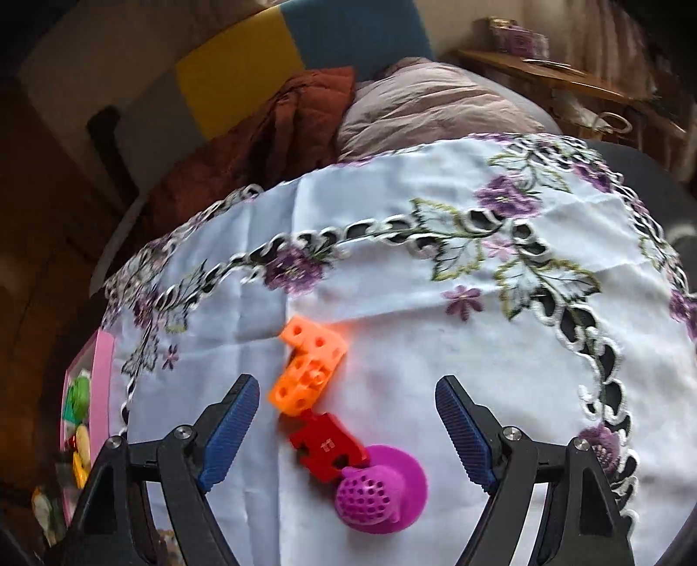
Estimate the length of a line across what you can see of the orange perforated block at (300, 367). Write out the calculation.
Real size ~ 6.2 cm
Edges: (278, 411), (323, 325)
Apparent size = sqrt((323 - 278)**2 + (411 - 325)**2) = 97 px
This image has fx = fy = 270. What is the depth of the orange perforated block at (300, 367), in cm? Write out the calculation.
Depth = focal length * real size / apparent size = 270 * 6.2 / 97 = 17.3 cm
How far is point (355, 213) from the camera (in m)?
0.25
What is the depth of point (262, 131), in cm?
47.4
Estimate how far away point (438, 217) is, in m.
0.21
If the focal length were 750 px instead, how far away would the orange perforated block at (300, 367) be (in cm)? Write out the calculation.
Depth = focal length * real size / apparent size = 750 * 6.2 / 97 = 47.9 cm
